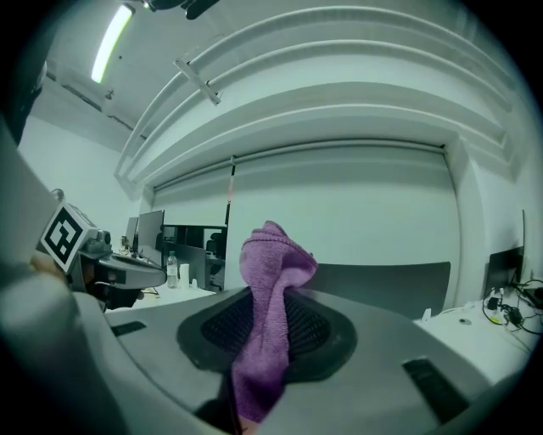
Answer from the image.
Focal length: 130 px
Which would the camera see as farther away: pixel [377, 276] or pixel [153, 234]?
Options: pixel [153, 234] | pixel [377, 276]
pixel [153, 234]
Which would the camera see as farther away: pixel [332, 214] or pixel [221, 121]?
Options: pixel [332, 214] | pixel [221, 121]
pixel [221, 121]
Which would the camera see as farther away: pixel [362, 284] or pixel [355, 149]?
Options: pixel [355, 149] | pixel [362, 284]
pixel [355, 149]
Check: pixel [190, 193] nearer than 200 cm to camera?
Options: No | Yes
Yes
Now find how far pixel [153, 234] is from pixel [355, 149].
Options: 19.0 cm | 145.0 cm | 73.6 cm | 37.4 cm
145.0 cm
